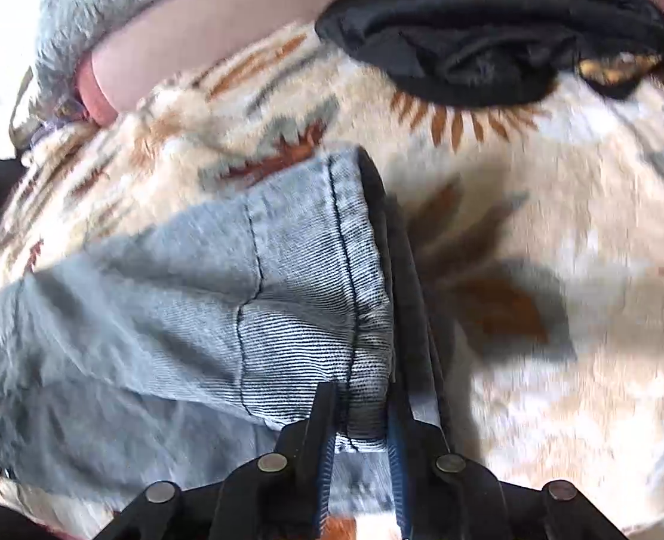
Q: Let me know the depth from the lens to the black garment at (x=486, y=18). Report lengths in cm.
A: 26.8 centimetres
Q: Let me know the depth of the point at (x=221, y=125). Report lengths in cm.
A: 38.4 centimetres
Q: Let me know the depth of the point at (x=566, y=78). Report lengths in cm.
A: 24.7 centimetres
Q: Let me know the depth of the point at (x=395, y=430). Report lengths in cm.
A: 9.1 centimetres
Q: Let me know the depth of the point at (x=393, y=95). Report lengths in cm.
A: 30.3 centimetres
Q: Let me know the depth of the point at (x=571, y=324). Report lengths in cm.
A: 15.0 centimetres
